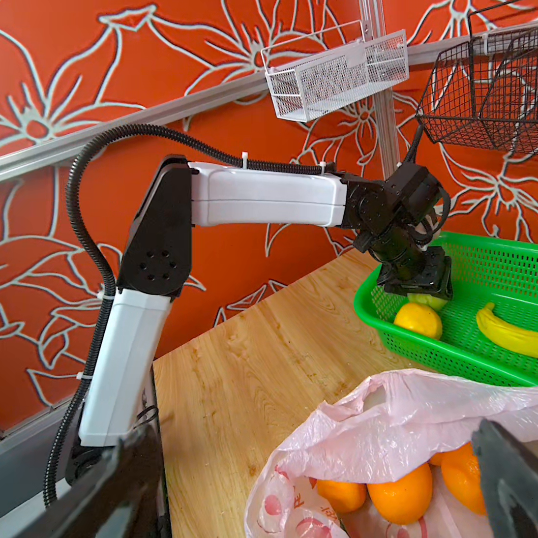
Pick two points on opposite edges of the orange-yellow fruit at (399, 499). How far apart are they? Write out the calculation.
Real size ≈ 6.4 cm
Edge pixels: (376, 508), (432, 487)
Size in pixels = √((432 − 376)² + (508 − 487)²) = 60 px
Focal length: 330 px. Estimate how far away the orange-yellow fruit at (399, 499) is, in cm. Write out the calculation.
Distance from the camera = focal length × real size ÷ size in pixels = 330 × 6.4 ÷ 60 = 35.2 cm
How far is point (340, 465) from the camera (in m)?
0.322
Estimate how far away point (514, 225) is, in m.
0.669
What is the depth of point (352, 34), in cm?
74.4
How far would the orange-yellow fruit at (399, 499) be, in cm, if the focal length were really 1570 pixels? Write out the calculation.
Distance from the camera = focal length × real size ÷ size in pixels = 1570 × 6.4 ÷ 60 = 167.5 cm
